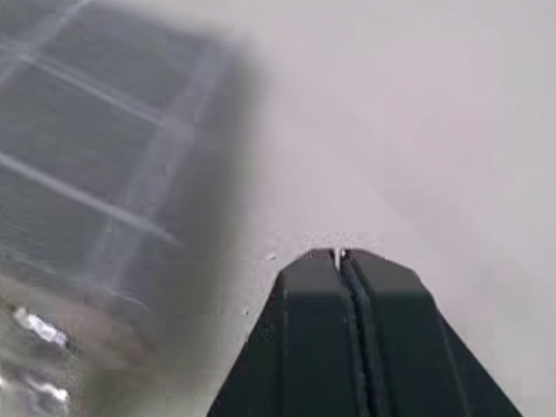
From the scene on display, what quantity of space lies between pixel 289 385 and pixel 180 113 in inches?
5.29

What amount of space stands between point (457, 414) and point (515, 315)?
0.137 m

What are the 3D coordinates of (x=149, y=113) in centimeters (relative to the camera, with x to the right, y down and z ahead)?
(-3.4, -2.5, 18.0)

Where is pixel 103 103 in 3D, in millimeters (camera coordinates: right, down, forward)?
(-45, -27, 174)

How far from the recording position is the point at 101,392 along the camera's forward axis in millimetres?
132

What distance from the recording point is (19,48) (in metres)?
0.180

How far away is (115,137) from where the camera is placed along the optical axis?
0.543ft

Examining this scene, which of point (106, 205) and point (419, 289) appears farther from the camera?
point (106, 205)

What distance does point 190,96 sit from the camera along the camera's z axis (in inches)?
7.79

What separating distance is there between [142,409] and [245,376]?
7.2cm

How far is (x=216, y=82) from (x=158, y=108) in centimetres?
3.5

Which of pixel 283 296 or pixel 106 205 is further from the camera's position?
pixel 106 205

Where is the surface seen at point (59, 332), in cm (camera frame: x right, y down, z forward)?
(-4.4, 2.5, 13.3)

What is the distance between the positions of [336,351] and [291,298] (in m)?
0.010

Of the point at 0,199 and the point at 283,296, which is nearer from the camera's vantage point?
the point at 283,296

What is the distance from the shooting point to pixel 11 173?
142mm

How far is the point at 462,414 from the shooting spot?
63 millimetres

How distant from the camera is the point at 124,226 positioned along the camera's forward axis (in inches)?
5.78

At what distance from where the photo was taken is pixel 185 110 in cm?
19.1

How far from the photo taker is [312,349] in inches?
2.70
